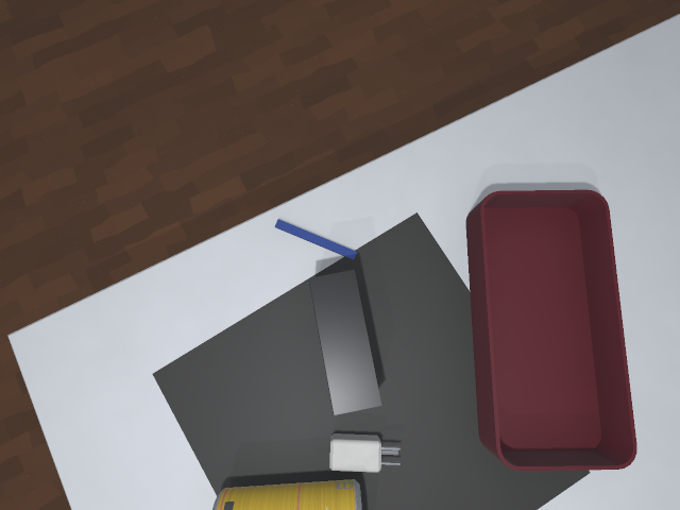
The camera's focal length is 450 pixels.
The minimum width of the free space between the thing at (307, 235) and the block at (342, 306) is 0.02 meters.
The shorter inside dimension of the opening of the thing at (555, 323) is 0.11 meters.
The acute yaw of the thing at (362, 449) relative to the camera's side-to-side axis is 2°.
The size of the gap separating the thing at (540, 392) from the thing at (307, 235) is 0.11 meters.
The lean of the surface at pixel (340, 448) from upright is 89°.
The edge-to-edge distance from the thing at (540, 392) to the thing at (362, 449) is 0.08 meters.
